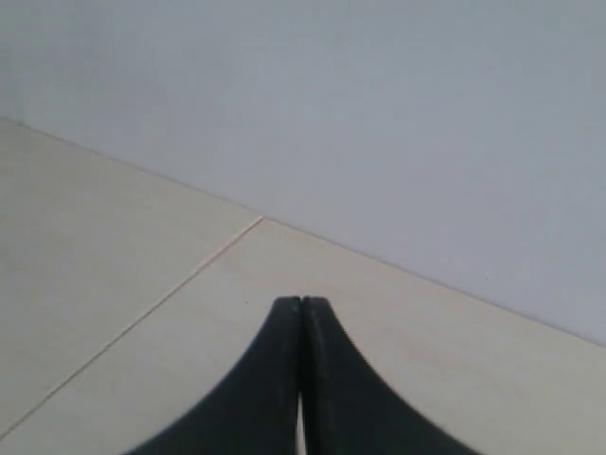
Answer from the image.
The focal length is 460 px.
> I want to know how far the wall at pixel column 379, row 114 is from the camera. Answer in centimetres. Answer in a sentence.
The wall at pixel column 379, row 114 appears at a camera distance of 61.2 cm.
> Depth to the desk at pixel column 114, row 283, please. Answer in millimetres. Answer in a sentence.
The z-distance from the camera to the desk at pixel column 114, row 283 is 612 mm.
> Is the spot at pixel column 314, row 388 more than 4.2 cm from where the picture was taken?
Yep
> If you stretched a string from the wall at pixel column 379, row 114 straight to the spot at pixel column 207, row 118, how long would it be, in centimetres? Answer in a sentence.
The vector from the wall at pixel column 379, row 114 to the spot at pixel column 207, row 118 has a length of 28.5 cm.
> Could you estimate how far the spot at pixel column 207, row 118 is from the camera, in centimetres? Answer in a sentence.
The spot at pixel column 207, row 118 sits 74.4 cm from the camera.
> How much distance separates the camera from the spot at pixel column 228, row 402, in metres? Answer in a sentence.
From the viewpoint of this photo, the spot at pixel column 228, row 402 is 0.071 m away.
